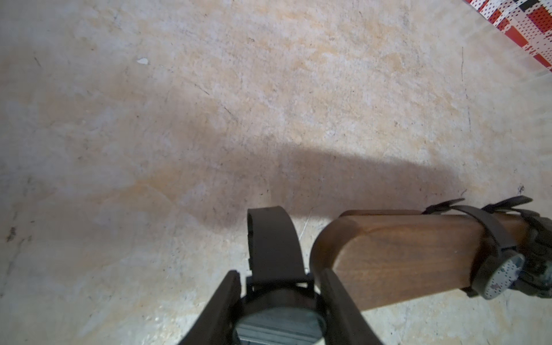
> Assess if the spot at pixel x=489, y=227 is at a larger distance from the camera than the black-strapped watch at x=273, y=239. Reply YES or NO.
YES
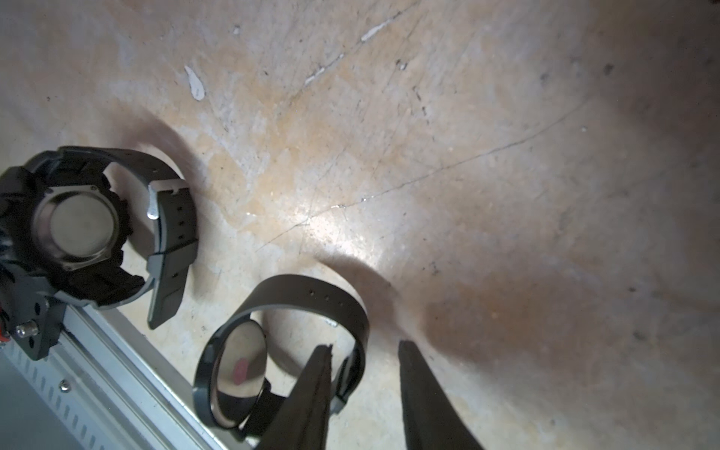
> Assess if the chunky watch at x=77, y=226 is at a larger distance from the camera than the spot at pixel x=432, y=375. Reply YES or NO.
YES
